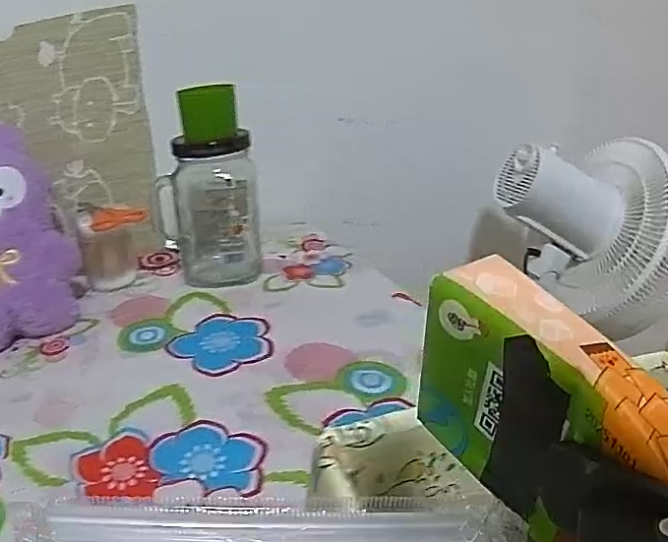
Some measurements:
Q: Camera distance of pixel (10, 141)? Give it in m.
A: 0.530 m.
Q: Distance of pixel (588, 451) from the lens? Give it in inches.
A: 4.3 in.
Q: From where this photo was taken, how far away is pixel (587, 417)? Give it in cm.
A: 11.1 cm.
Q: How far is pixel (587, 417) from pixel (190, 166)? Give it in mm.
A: 471 mm.
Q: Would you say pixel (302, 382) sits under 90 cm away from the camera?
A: Yes.
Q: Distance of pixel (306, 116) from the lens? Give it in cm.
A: 71.0 cm.
